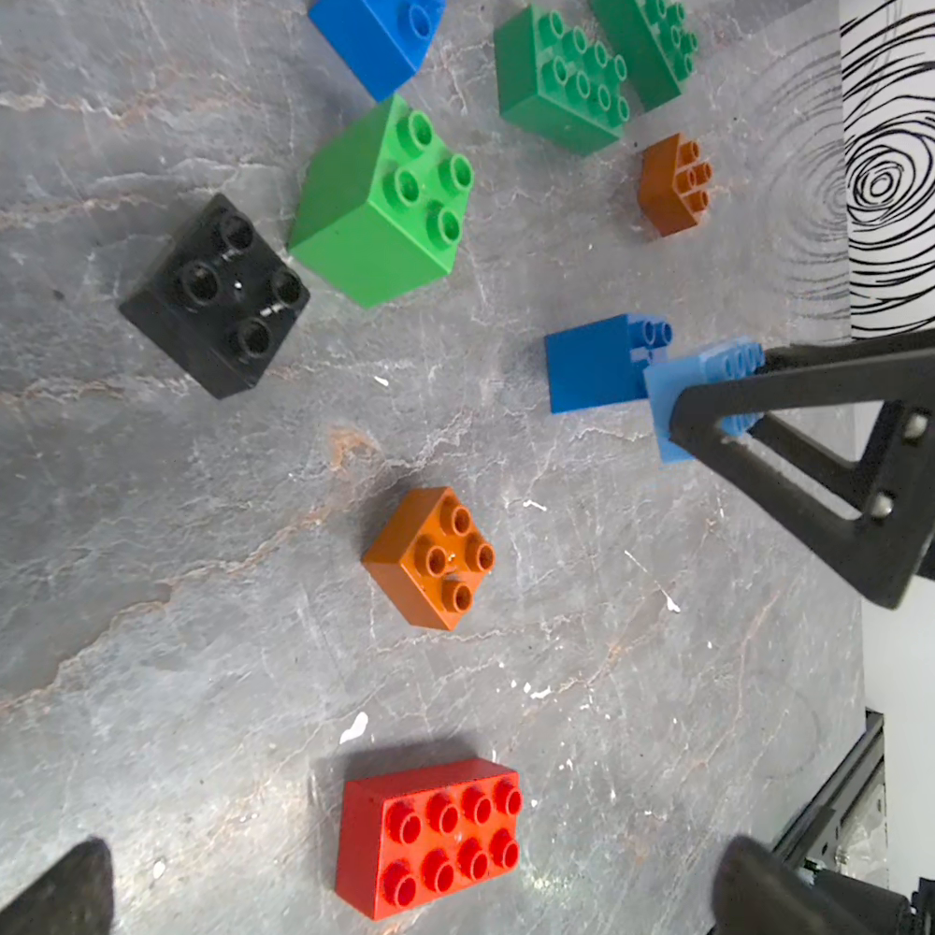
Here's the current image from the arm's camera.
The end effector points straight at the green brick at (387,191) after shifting 5 mm to the left and 84 mm up.
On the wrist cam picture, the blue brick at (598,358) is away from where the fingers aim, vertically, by 26 mm up.
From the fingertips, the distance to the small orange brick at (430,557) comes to 106 mm.
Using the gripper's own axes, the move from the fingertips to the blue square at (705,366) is 101 mm to the right, 33 mm up and 149 mm forward.
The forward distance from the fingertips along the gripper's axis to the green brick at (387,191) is 112 mm.
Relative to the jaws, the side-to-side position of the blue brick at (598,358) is 77 mm to the right.
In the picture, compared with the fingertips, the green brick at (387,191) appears higher.
